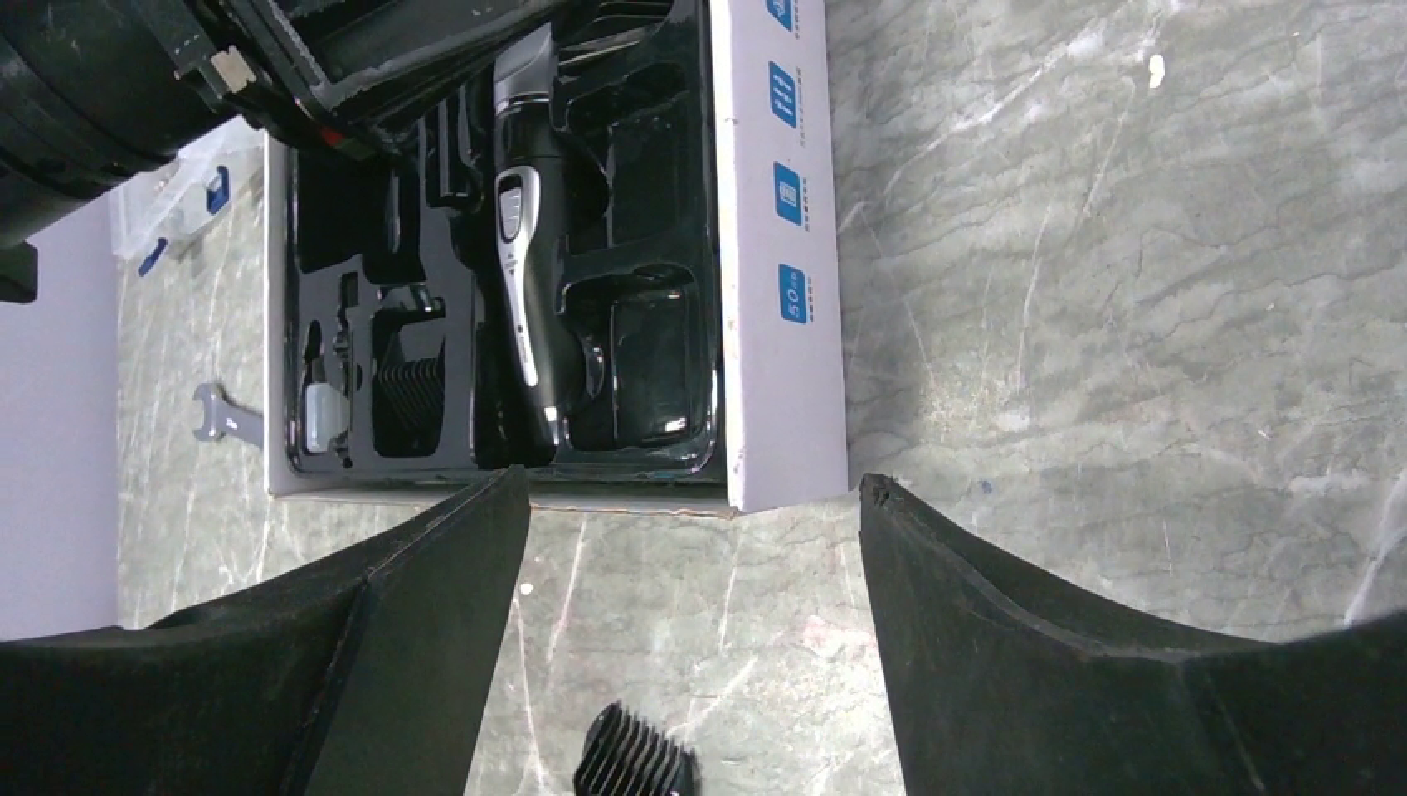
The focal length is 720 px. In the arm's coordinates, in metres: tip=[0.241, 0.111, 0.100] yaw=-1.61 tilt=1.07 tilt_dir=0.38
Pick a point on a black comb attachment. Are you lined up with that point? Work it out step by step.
Black comb attachment: pixel (637, 763)
Spot straight below the gripper: (880, 469)
Gap right in the picture ≈ -0.098 m
Gap up in the picture ≈ -0.112 m
Picture right, in the arm's axes = (cos(yaw), sin(yaw)) = (cos(-1.61), sin(-1.61)) = (-0.039, -0.999)
Picture up, in the arm's axes = (-sin(yaw), cos(yaw)) = (0.999, -0.039)
Move = gap right × picture right + gap up × picture up = -0.098 × (-0.039, -0.999) + (-0.112) × (0.999, -0.039) = (-0.108, 0.102) m
New position = tip + move = (0.241, 0.111) + (-0.108, 0.102) = (0.133, 0.213) m
Length of the move = √((-0.108)² + 0.102²) = 0.149 m
Lined up (within 0.02 m)? 0.149 ≥ 0.02, so no
